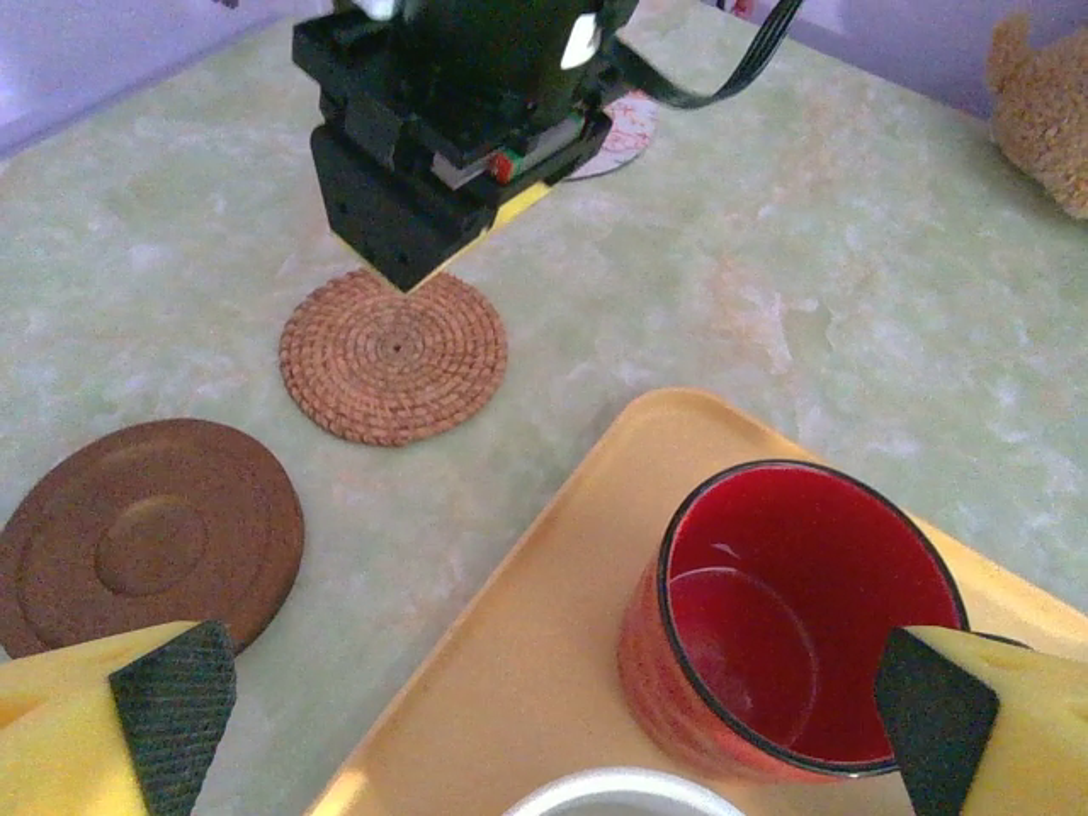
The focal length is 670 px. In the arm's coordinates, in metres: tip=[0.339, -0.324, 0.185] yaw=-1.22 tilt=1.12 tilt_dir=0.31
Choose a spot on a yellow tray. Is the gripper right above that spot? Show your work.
Yellow tray: pixel (512, 706)
Going straight down, the gripper lands at: (511, 762)
Gap right in the image ≈ 0.000 m
Gap up in the image ≈ 0.018 m
Image right, in the arm's axes = (cos(yaw), sin(yaw)) = (cos(-1.22), sin(-1.22)) = (0.344, -0.939)
Image up, in the arm's axes = (-sin(yaw), cos(yaw)) = (0.939, 0.344)
Move = gap right · image right + gap up · image up = 0.000 · (0.344, -0.939) + 0.018 · (0.939, 0.344) = (0.017, 0.006) m
Goal = tip + move = (0.339, -0.324) + (0.017, 0.006) = (0.356, -0.318) m
Length of the move = √(0.017² + 0.006²) = 0.018 m
Lined up (within 0.02 m)? 0.018 < 0.02, so yes
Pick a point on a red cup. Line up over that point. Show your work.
Red cup: pixel (772, 599)
Going straight down, the gripper lands at: (511, 762)
Gap right in the image ≈ 0.100 m
Gap up in the image ≈ 0.059 m
Image right, in the arm's axes = (cos(yaw), sin(yaw)) = (cos(-1.22), sin(-1.22)) = (0.344, -0.939)
Image up, in the arm's axes = (-sin(yaw), cos(yaw)) = (0.939, 0.344)
Move = gap right · image right + gap up · image up = 0.100 · (0.344, -0.939) + 0.059 · (0.939, 0.344) = (0.090, -0.074) m
Goal = tip + move = (0.339, -0.324) + (0.090, -0.074) = (0.429, -0.398) m
Length of the move = √(0.090² + (-0.074)²) = 0.117 m
Lined up to begin with (within 0.02 m)? 0.117 ≥ 0.02, so no
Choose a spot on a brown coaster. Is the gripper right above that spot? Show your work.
Brown coaster: pixel (386, 366)
Going straight down, the gripper lands at: (511, 762)
Gap right in the image ≈ -0.067 m
Gap up in the image ≈ 0.164 m
Image right, in the arm's axes = (cos(yaw), sin(yaw)) = (cos(-1.22), sin(-1.22)) = (0.344, -0.939)
Image up, in the arm's axes = (-sin(yaw), cos(yaw)) = (0.939, 0.344)
Move = gap right · image right + gap up · image up = -0.067 · (0.344, -0.939) + 0.164 · (0.939, 0.344) = (0.131, 0.119) m
Goal = tip + move = (0.339, -0.324) + (0.131, 0.119) = (0.470, -0.205) m
Length of the move = √(0.131² + 0.119²) = 0.177 m
Lined up (within 0.02 m)? 0.177 ≥ 0.02, so no
